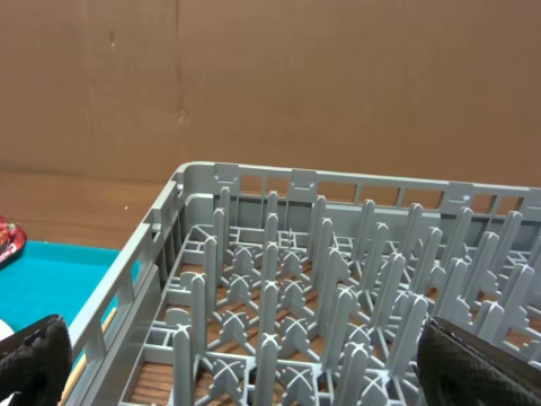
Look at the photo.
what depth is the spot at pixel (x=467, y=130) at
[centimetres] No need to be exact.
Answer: 58 cm
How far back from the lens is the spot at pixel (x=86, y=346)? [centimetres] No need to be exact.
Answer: 20 cm
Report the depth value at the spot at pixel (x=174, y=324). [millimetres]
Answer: 320 mm
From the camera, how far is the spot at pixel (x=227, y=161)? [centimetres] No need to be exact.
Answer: 61 cm
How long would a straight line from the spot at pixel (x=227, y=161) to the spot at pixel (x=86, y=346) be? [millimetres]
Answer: 434 mm
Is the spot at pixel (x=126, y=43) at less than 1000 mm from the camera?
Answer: yes
